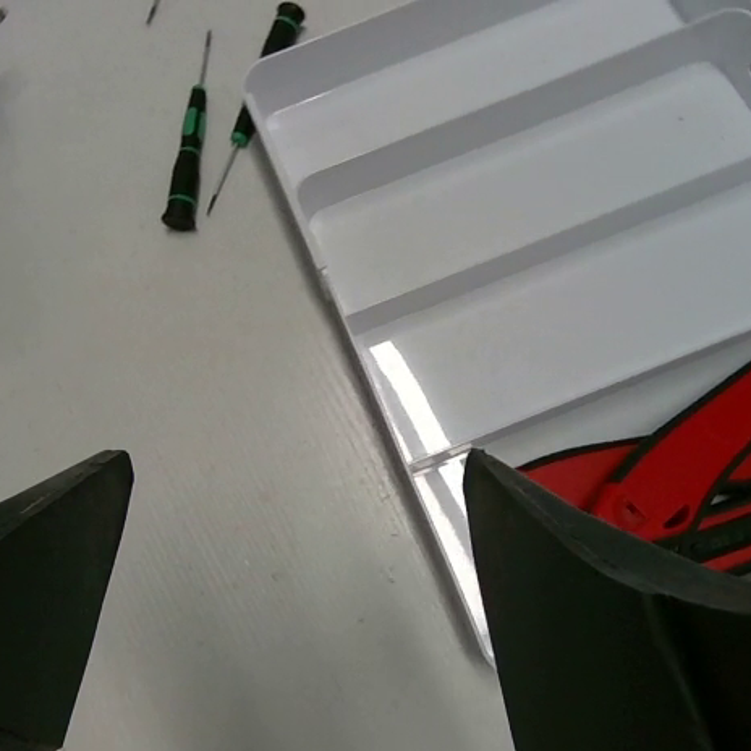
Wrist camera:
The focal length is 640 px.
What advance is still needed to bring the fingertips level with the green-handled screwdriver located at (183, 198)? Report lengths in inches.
9.4

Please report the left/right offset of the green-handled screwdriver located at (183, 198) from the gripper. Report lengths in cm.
left: 7.6

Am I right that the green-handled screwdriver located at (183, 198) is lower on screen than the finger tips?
no

